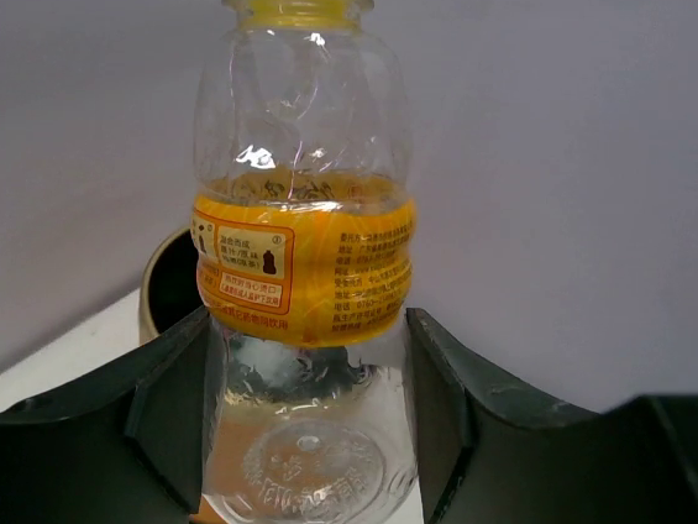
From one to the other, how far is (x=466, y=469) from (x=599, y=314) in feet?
2.214

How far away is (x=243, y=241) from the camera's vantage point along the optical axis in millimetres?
96

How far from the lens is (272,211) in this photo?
0.313 feet

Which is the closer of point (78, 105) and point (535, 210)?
point (78, 105)

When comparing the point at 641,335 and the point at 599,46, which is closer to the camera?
the point at 599,46

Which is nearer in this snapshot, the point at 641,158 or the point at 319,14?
the point at 319,14

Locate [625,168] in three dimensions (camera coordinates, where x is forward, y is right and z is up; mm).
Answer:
(571, 322, 109)

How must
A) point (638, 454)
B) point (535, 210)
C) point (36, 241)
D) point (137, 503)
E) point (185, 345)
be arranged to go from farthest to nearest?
point (535, 210) > point (36, 241) > point (185, 345) > point (137, 503) > point (638, 454)

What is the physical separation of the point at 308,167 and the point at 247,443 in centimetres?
6.7

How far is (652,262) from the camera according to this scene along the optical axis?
60.5 centimetres

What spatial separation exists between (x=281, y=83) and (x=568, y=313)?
0.681m

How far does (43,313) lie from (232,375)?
57.2cm

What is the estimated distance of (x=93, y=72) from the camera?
447mm

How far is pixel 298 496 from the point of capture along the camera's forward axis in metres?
0.117

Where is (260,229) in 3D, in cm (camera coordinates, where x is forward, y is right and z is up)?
(9.5, -1.8, 0.6)

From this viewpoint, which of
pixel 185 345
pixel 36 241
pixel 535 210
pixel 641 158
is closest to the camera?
pixel 185 345

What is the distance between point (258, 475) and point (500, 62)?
58.6 cm

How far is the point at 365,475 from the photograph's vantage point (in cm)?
11.7

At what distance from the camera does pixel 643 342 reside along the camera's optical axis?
2.163 ft

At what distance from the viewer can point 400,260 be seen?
114 mm

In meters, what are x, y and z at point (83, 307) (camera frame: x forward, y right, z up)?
(0.624, -0.350, -0.059)

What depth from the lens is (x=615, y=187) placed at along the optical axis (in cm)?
58.5

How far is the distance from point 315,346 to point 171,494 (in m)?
0.042
